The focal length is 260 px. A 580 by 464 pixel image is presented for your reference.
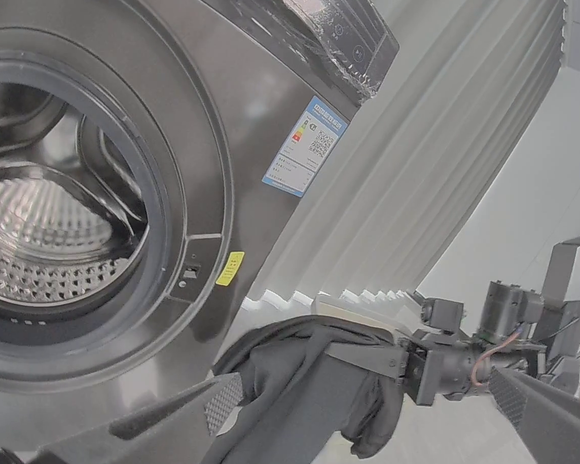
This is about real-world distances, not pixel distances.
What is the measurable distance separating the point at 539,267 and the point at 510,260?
0.903 ft

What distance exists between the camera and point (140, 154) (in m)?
0.224

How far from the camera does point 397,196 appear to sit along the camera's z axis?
1235 mm

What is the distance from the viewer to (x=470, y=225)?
6.658 ft

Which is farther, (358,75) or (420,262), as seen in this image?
(420,262)

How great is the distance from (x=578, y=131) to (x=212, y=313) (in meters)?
3.006

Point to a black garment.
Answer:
(299, 403)

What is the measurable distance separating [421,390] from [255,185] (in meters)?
0.259

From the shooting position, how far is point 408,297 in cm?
224.7

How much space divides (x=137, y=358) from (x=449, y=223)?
2141 millimetres

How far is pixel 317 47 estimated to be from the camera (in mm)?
226

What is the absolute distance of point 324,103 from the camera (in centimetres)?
27.4

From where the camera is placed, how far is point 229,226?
12.35 inches

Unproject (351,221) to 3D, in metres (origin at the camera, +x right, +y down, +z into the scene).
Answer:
(0.276, -0.048, 1.183)

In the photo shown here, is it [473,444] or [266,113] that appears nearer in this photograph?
[266,113]

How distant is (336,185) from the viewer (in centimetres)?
105.1

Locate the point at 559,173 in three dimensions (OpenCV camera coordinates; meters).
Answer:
(2.302, -0.566, 1.493)

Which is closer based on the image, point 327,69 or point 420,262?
point 327,69
